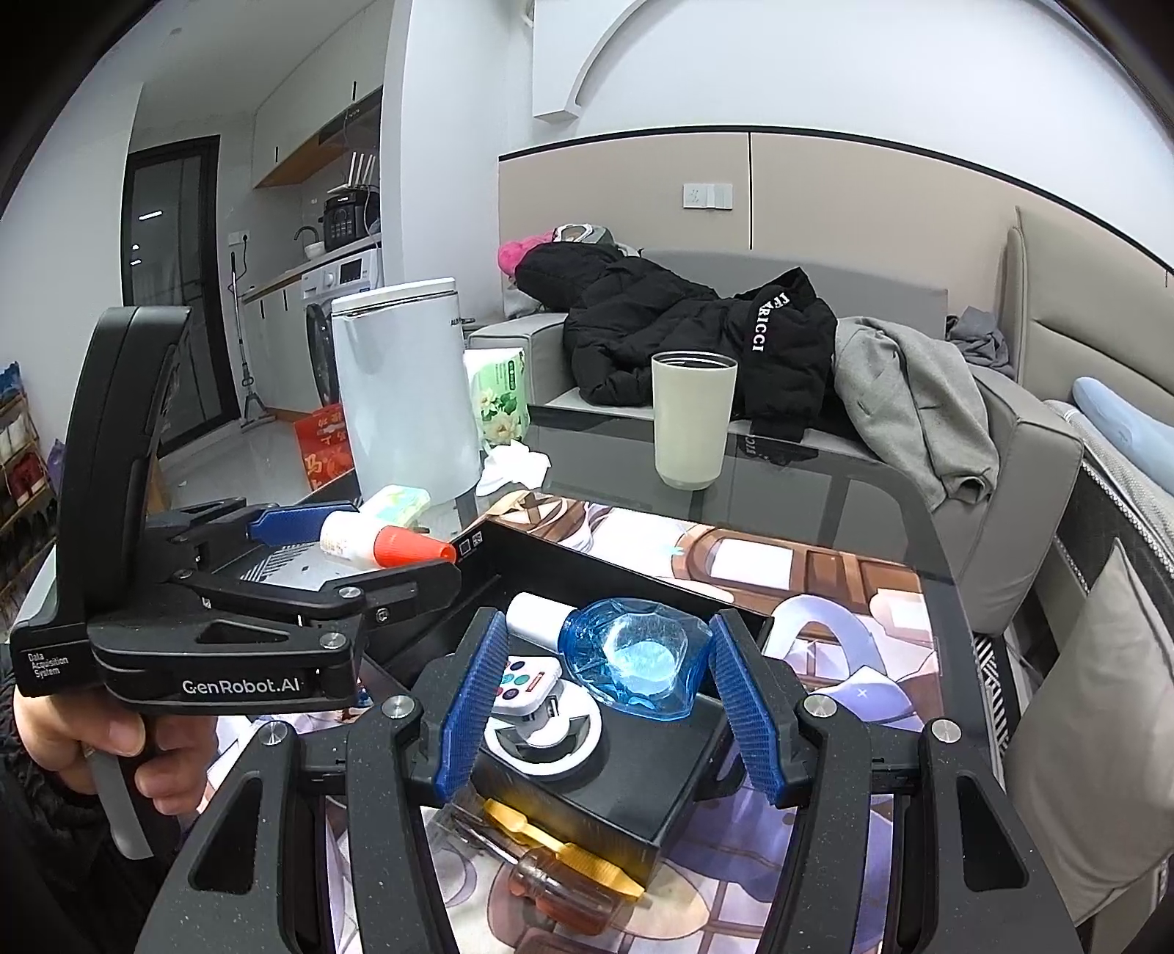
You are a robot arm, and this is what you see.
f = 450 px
**Any idea how wide the beige cup at (690, 382) is?**
72 millimetres

**The black box at (617, 806) and the beige cup at (690, 382): which of them is farther from the lens?**
The beige cup

